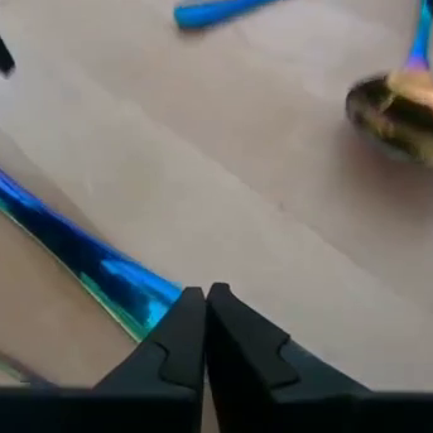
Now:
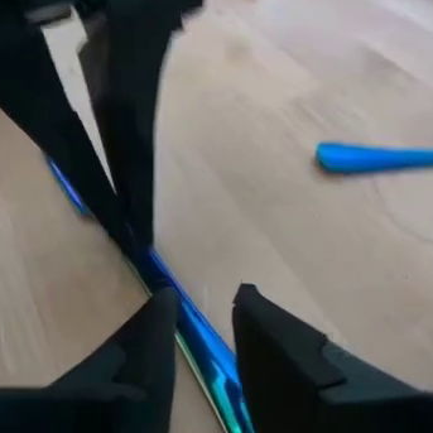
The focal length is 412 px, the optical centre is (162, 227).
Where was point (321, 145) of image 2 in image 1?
[177, 7]
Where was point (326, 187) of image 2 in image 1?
[189, 44]
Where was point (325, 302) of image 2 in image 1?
[200, 141]
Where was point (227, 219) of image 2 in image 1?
[100, 100]
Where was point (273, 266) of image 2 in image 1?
[148, 127]
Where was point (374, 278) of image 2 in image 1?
[244, 106]
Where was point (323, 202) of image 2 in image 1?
[189, 58]
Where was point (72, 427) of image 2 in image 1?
on the gripper
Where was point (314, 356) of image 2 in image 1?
on the gripper
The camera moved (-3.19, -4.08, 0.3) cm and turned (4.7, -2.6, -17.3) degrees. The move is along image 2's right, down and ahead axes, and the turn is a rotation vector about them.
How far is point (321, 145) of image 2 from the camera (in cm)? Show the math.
In image 1: (177, 7)
Lens distortion: small
Without the rotation = (177, 7) rotated by (-4.7, 2.6, 17.3) degrees = (252, 64)
Disparity in y = 64 − 145 = -81 px
Pixels from centre = 64 − 227 = -163 px
Depth = (focal length × move down − pixels from centre × move ahead) ÷ disparity = (412 × (-4.08) − (-163) × 0.3) ÷ (-81) = (-1680.96 − (-48.9)) ÷ (-81) = -1632.06 ÷ (-81) = 20.1 cm
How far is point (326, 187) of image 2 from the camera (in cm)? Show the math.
In image 1: (189, 44)
Lens distortion: small
Without the rotation = (189, 44) rotated by (-4.7, 2.6, 17.3) degrees = (253, 100)
Disparity in y = 100 − 187 = -87 px
Pixels from centre = 100 − 227 = -127 px
Depth = (focal length × move down − pixels from centre × move ahead) ÷ disparity = (412 × (-4.08) − (-127) × 0.3) ÷ (-87) = (-1680.96 − (-38.1)) ÷ (-87) = -1642.86 ÷ (-87) = 18.9 cm
